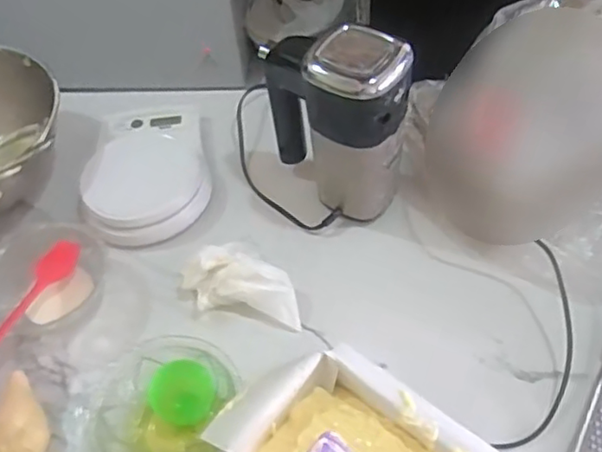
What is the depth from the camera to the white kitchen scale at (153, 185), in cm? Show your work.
Edge pixels: (145, 111), (145, 246)
Real size across the line of sight ≈ 15.1 cm
Apparent size = 246 - 111 = 135 px
Focal length ≈ 610 px
Distance = focal length × real size / apparent size = 610 × 15.1 / 135 = 68.2 cm
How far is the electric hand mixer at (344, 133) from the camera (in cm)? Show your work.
Edge pixels: (348, 23), (349, 218)
Real size across the line of sight ≈ 19.3 cm
Apparent size = √((349 - 348)² + (218 - 23)²) = 195 px
Distance = focal length × real size / apparent size = 610 × 19.3 / 195 = 60.4 cm
